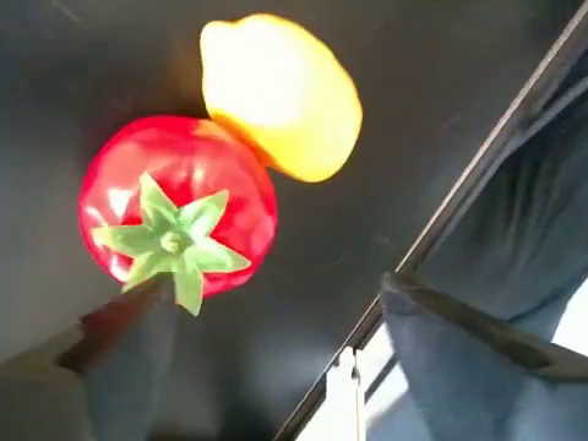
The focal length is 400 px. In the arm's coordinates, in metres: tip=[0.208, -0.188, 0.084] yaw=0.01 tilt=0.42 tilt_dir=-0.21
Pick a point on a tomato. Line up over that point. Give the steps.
Tomato: at (189, 230)
Going straight down, the gripper lands at: (236, 239)
Offset right in the picture: about -0.018 m
Offset up in the picture: about 0.009 m
Picture right, in the arm's axes = (cos(yaw), sin(yaw)) = (cos(0.01), sin(0.01)) = (1.000, 0.010)
Picture up, in the arm's axes = (-sin(yaw), cos(yaw)) = (-0.010, 1.000)
Move = offset right * picture right + offset up * picture up = -0.018 * (1.000, 0.010) + 0.009 * (-0.010, 1.000) = (-0.018, 0.009) m
New position = tip + move = (0.208, -0.188) + (-0.018, 0.009) = (0.190, -0.179) m
Length of the move = sqrt((-0.018)^2 + 0.009^2) = 0.02012 m
Lined up before the move (within 0.02 m)? 0.02012 >= 0.02, so no
